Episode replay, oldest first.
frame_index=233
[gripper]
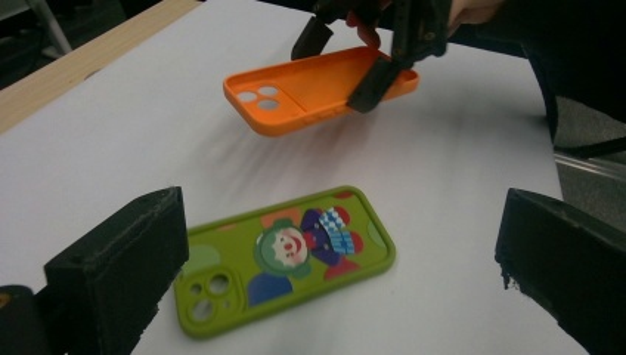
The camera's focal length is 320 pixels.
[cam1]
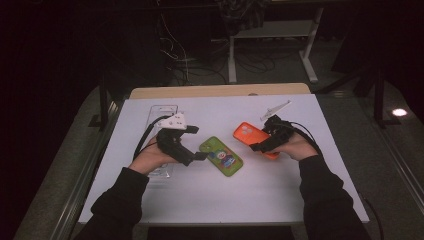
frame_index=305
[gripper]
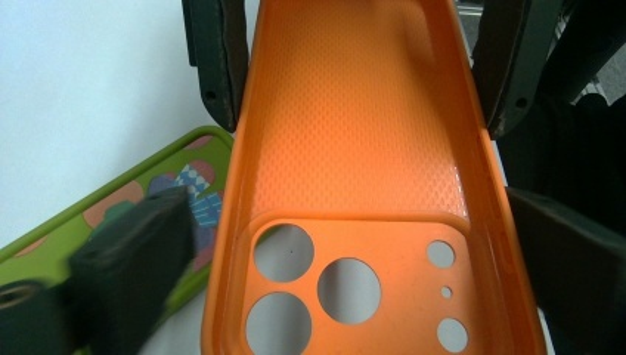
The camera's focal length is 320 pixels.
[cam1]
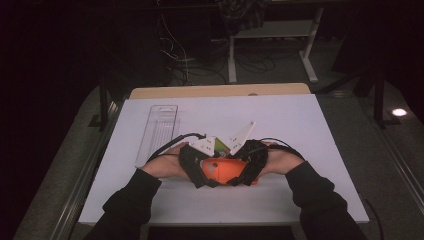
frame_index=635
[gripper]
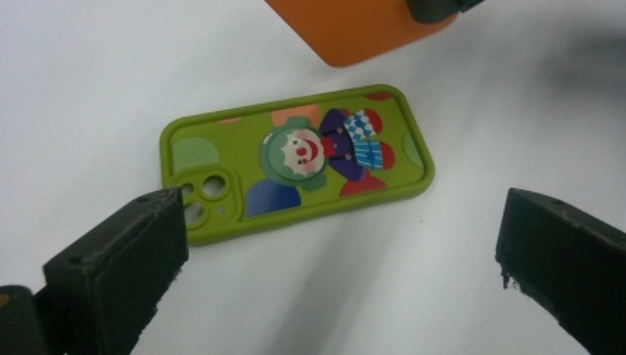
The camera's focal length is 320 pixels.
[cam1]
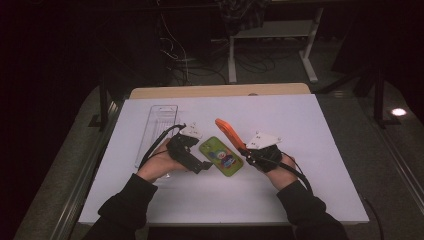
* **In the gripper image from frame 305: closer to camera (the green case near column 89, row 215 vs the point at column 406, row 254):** the point at column 406, row 254
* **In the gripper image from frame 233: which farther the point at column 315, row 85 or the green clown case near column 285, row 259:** the point at column 315, row 85
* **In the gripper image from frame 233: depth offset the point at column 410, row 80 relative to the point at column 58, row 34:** -46.7in
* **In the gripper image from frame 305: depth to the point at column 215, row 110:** 3.8in
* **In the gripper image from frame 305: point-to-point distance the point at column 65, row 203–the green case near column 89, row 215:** 1.0in
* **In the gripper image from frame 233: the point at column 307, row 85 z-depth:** 10.3in
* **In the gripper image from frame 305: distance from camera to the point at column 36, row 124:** 7.7in
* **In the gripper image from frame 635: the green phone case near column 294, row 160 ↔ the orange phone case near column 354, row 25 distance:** 3.0in
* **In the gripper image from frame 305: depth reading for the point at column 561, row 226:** 2.6in
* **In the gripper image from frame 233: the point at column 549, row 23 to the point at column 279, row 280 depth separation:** 2.7in
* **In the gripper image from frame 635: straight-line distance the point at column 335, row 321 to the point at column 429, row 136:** 5.0in
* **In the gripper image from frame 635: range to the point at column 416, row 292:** 6.7in
